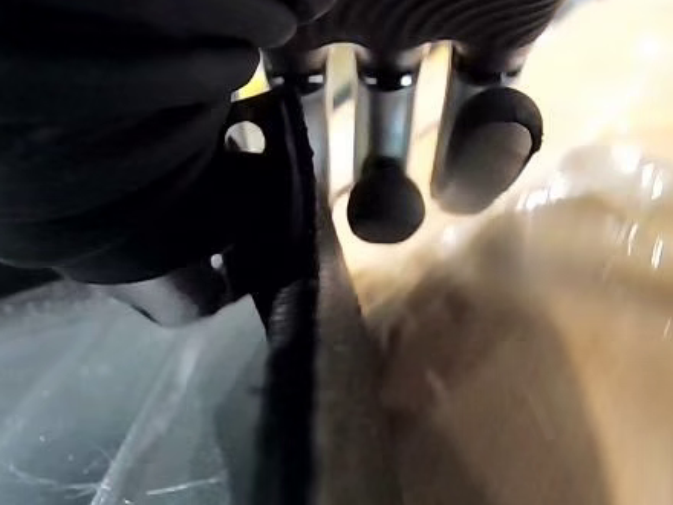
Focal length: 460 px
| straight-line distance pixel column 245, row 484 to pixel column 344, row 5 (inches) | 4.3 |
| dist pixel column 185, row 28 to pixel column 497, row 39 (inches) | 2.8 |
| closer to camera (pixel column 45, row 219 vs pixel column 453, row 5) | pixel column 45, row 219 |
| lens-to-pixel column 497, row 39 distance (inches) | 3.7 |
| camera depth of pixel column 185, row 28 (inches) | 1.9 |
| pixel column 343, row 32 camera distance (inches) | 3.4 |
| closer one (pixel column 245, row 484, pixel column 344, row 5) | pixel column 344, row 5 |
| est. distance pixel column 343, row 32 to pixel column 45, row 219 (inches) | 2.4 |
